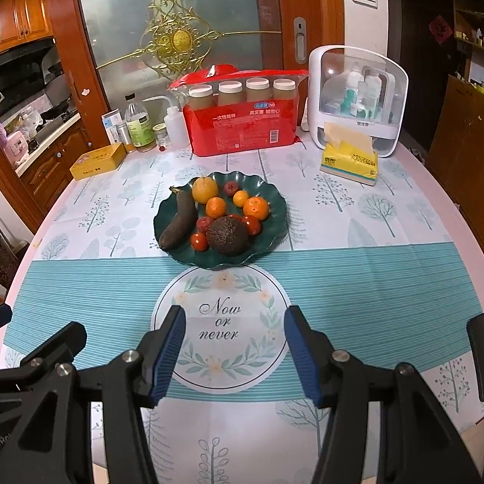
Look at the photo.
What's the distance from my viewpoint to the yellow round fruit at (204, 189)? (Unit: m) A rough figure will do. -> ~0.43 m
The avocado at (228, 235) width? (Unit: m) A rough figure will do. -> ~0.06 m
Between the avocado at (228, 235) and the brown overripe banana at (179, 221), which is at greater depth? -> The brown overripe banana
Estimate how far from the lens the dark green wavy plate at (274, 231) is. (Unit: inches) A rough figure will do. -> ~15 in
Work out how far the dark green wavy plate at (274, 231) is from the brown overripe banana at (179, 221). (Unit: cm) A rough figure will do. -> ~16 cm
